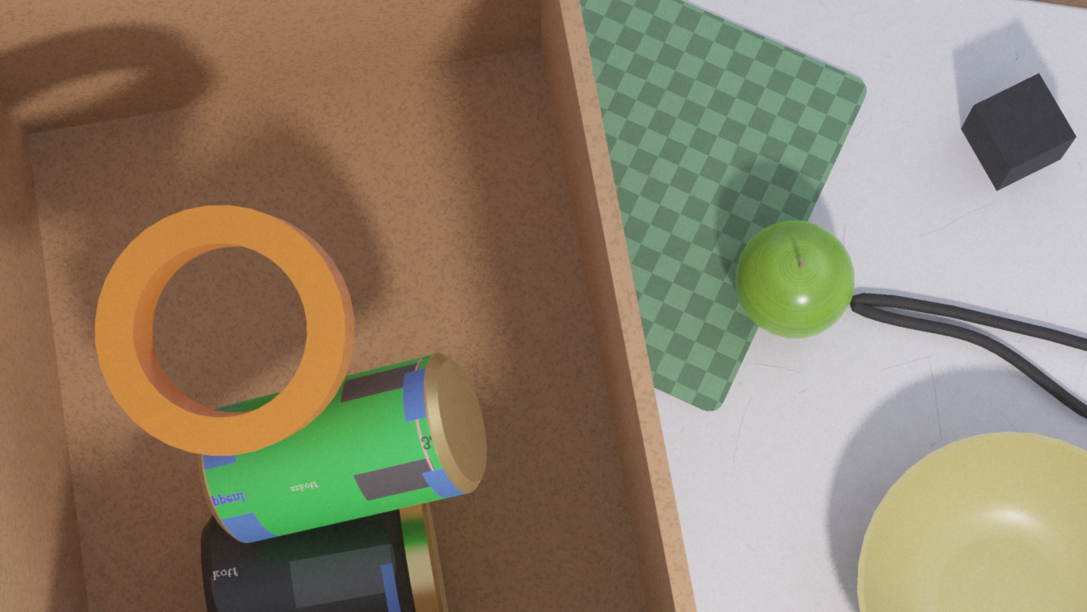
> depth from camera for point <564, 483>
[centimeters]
117.2 cm
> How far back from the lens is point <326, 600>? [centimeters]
107.2 cm
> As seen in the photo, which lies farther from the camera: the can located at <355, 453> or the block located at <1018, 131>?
the block
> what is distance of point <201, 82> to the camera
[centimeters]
119.1 cm
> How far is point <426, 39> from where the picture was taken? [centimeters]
118.8 cm
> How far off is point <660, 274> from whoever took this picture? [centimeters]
120.1 cm
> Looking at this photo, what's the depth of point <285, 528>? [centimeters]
105.1 cm
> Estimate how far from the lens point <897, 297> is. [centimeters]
119.3 cm
